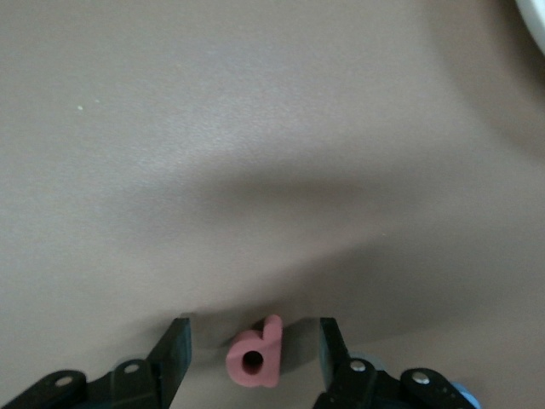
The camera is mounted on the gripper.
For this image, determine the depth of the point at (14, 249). I'd estimate 0.152 m.
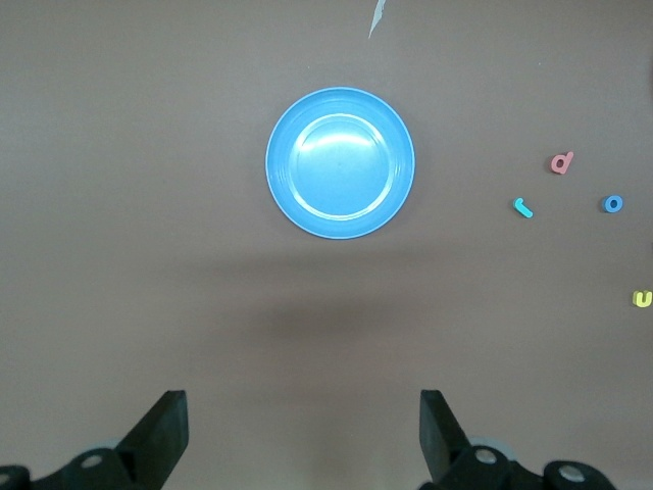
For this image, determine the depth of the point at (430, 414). I'd estimate 0.133 m.
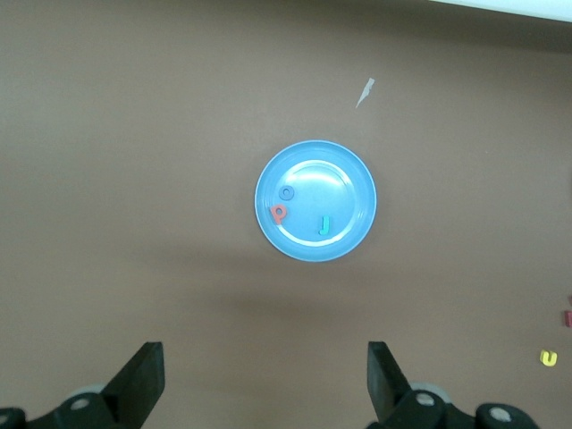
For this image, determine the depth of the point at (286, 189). I'd estimate 0.574 m.
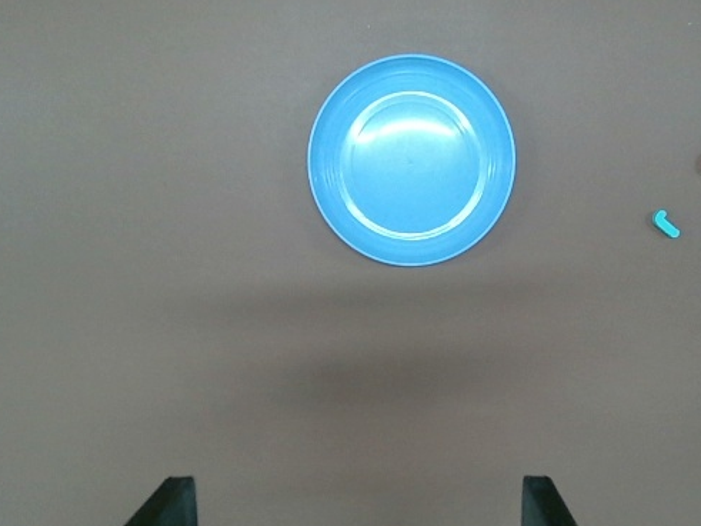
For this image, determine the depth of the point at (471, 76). I'd estimate 0.511 m.
